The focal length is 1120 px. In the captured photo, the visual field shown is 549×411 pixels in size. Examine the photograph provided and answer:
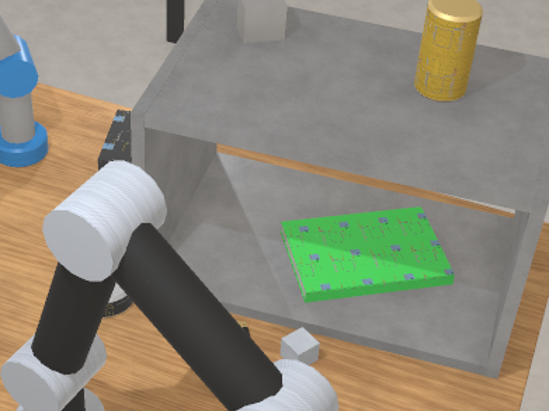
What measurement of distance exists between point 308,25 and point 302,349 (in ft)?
1.43

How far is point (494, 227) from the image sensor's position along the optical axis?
5.427ft

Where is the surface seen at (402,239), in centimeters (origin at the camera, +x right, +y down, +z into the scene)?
(18.1, 4.8, 159.3)

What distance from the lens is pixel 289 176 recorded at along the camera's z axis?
1.72 meters

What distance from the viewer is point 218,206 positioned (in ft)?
5.42

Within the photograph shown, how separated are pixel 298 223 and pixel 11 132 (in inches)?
18.05

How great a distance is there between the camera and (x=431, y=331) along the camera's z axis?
1486mm

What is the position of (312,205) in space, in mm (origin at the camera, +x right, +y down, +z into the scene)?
(56, 0, 1667)

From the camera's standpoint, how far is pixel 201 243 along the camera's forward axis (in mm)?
1589

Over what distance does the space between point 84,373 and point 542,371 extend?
65.22 inches

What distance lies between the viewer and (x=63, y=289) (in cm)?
111.2

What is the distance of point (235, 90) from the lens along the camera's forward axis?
1391mm

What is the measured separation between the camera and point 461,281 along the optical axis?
5.129 ft

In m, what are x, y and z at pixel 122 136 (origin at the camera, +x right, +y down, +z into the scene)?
(-0.225, -0.102, 1.669)

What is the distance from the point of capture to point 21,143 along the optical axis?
5.596 ft
